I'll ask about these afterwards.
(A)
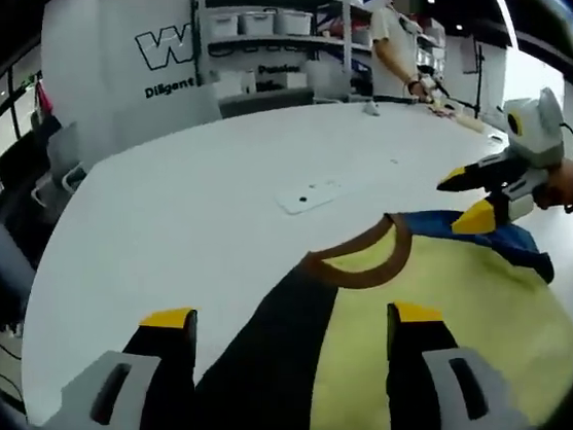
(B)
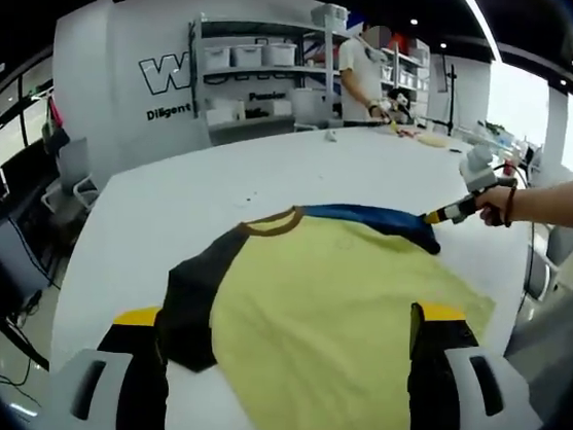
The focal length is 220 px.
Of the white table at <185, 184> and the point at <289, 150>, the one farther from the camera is the point at <289, 150>.
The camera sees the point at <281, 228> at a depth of 0.41 m.
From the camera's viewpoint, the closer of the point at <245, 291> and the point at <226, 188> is the point at <245, 291>.
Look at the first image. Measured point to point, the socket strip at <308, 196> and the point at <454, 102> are 2.00 m apart.
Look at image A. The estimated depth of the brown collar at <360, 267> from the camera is 0.20 m.
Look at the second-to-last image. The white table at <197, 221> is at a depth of 0.27 m.
